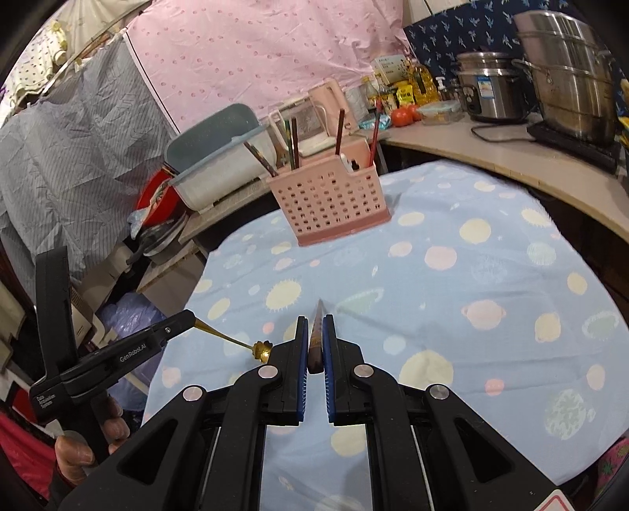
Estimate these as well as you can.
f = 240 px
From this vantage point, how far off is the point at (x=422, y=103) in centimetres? 80.7 cm
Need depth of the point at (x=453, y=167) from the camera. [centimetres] 49.8 cm
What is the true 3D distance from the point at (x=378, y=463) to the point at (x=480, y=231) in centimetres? 36.5 cm
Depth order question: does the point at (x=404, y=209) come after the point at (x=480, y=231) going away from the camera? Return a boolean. True
